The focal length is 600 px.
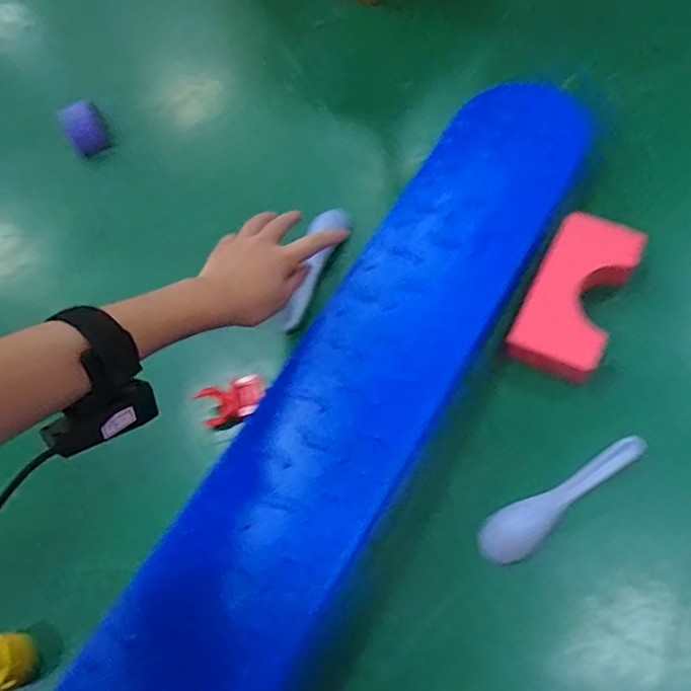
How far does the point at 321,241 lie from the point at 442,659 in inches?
13.51

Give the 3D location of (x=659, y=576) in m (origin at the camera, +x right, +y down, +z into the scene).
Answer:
(0.238, 0.175, 0.452)

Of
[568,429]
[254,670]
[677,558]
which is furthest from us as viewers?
[568,429]

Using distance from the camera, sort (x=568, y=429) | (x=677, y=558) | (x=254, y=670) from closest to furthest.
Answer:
(x=254, y=670), (x=677, y=558), (x=568, y=429)

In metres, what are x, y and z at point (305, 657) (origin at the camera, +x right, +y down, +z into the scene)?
(-0.028, 0.217, 0.415)

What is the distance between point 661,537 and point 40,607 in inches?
20.28

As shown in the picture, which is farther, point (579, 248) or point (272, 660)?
point (579, 248)

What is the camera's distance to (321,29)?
0.79 m

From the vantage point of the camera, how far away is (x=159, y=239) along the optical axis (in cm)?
84.8

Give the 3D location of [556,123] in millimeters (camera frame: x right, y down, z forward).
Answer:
(203, -213, 571)

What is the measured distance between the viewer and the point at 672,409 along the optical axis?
501 mm

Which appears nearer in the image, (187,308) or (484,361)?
(187,308)

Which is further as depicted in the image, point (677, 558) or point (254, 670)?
point (677, 558)

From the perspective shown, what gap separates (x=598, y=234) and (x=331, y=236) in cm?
23.8

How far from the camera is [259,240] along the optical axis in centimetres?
50.1

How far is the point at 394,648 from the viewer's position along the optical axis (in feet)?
1.48

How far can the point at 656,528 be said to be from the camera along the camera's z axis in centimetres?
46.6

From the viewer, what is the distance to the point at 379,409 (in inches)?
19.15

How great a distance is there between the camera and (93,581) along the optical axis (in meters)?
0.53

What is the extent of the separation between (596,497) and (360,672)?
0.23 metres

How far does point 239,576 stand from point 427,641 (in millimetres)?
152

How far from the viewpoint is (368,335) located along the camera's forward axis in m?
0.52

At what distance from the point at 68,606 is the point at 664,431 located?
1.734ft
